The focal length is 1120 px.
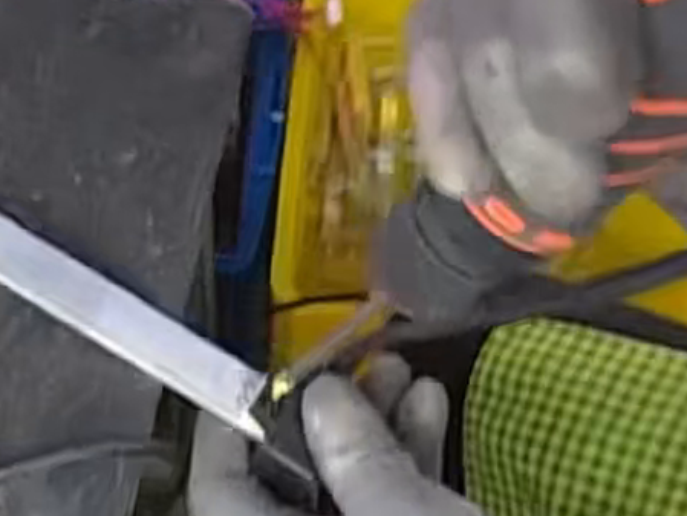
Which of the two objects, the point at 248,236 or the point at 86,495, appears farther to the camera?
the point at 248,236

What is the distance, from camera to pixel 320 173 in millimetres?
1342

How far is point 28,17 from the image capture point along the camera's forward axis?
462 mm

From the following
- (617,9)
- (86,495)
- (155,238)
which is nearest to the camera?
(617,9)

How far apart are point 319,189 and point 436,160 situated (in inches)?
44.08

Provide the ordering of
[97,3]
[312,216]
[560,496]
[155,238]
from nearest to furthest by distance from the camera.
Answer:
1. [155,238]
2. [97,3]
3. [560,496]
4. [312,216]

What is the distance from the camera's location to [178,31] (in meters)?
0.463

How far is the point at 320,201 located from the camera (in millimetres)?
1346

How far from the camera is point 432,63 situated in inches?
9.24

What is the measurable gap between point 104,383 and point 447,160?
0.189 metres

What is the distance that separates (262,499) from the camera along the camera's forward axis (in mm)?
361

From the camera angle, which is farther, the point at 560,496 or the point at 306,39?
the point at 306,39

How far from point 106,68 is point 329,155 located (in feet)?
2.949

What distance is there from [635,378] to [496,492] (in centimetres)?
10.0

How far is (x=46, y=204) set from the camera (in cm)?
41.4

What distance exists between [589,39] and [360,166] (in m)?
1.158

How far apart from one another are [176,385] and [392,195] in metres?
0.983

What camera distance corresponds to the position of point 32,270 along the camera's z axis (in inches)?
14.96

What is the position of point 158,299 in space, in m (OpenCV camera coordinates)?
(-0.066, 0.015, 0.396)

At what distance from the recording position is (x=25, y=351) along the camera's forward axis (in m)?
0.381

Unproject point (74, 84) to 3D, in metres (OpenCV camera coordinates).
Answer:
(-0.108, -0.070, 0.444)

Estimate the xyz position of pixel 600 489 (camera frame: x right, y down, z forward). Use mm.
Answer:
(131, 118, 580)
